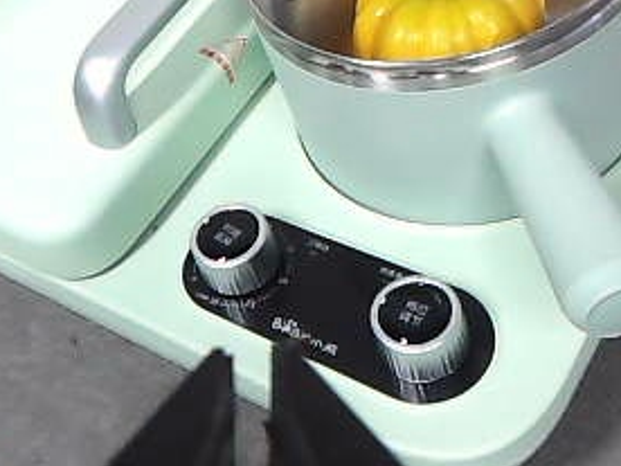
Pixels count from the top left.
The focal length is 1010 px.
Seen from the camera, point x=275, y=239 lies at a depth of 410 millimeters.
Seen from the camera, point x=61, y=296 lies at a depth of 451 millimeters.
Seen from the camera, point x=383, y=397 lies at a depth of 372 millimeters.
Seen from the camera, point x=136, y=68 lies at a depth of 428 millimeters.
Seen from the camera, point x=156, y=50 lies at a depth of 434 millimeters.
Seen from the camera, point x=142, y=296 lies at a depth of 422 millimeters.
